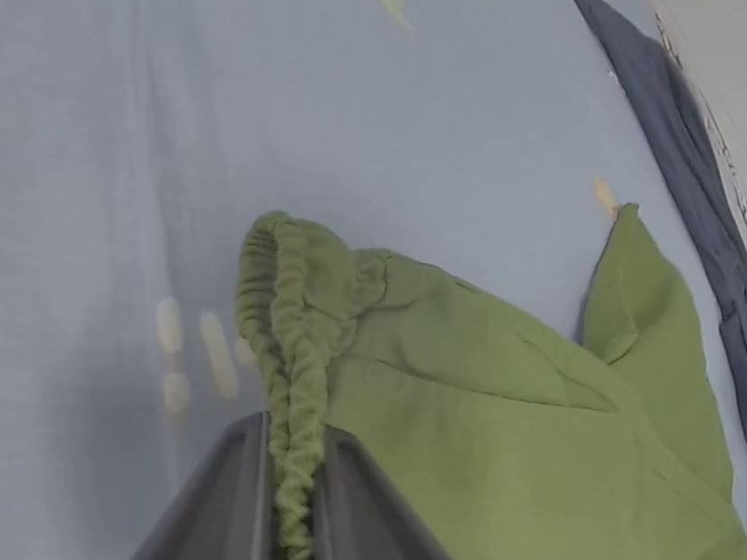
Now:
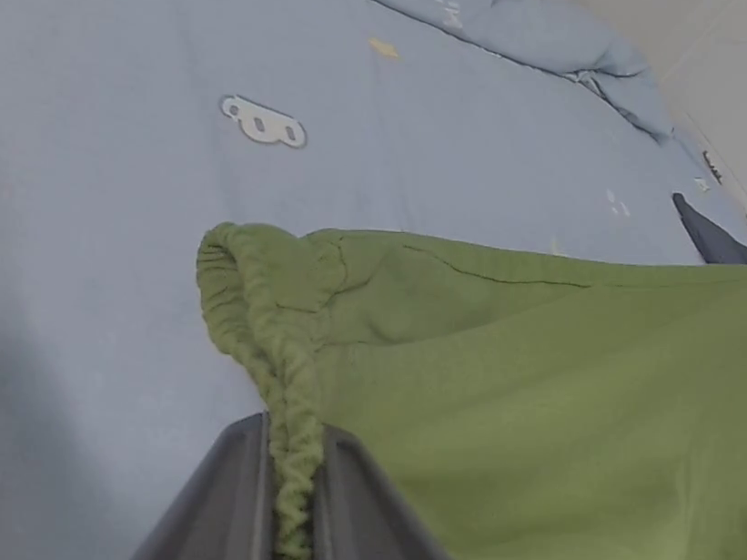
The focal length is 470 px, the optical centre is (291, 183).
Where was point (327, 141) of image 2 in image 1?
out of view
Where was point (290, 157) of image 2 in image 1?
out of view
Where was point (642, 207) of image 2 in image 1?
out of view
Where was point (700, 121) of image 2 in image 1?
out of view
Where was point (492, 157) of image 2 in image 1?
out of view
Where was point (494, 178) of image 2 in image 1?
out of view
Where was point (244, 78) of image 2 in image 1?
out of view
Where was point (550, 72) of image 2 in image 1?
out of view
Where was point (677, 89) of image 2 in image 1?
out of view
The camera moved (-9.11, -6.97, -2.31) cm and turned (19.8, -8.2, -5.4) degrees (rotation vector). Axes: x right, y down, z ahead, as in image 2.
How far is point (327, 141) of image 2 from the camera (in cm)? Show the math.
Match in image 1: out of view, so can't triangulate
Depth ≈ 27.8 cm
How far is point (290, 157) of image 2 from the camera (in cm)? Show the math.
Match in image 1: out of view, so can't triangulate
Depth ≈ 25.4 cm
